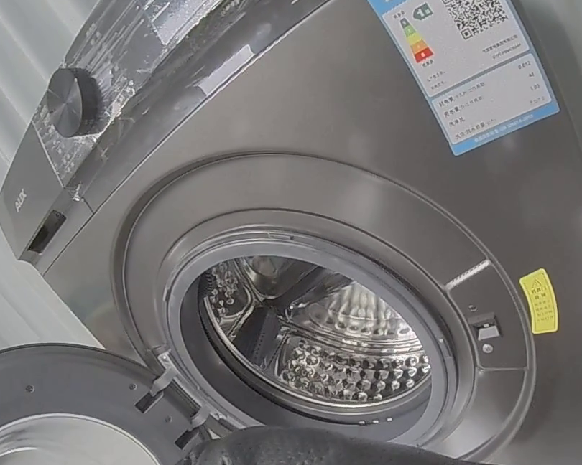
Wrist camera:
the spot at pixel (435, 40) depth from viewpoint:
0.20 m
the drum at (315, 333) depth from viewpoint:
0.70 m
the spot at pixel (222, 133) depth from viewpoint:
0.27 m
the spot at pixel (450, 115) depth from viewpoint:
0.21 m
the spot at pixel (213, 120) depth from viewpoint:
0.26 m
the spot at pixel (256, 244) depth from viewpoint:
0.31 m
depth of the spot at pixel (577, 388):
0.25 m
